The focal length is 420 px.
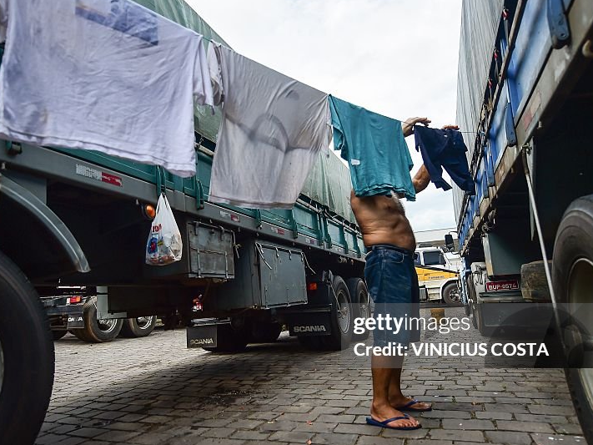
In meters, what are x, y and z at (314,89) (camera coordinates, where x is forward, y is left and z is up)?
(3.85, -0.14, 1.20)

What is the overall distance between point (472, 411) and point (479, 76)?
2.99m

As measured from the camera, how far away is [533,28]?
222cm

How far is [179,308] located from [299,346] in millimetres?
3381

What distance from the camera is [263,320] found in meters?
6.33

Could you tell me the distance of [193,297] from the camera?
178 inches

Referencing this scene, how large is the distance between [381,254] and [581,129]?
138cm

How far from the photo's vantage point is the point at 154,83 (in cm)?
262

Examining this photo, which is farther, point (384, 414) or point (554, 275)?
point (384, 414)

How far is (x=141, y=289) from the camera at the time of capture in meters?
4.40

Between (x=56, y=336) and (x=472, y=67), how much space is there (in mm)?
12056

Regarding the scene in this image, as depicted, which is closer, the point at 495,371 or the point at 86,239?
the point at 86,239

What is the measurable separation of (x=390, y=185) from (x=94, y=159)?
2140mm

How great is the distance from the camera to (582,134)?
2.29 meters

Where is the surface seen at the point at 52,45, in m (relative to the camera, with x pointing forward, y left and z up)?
(2.13, 1.30, 0.94)

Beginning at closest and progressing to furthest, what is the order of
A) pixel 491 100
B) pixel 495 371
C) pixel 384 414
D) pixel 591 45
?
1. pixel 591 45
2. pixel 384 414
3. pixel 491 100
4. pixel 495 371

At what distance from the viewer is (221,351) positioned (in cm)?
713

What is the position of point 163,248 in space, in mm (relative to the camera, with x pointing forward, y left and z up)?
(2757, 913, -178)

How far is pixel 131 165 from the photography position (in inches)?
111

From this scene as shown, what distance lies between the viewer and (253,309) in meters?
4.62

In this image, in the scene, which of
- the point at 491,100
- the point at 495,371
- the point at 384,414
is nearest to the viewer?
the point at 384,414

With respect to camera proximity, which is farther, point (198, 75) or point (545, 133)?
point (198, 75)

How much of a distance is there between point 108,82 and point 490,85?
2859mm
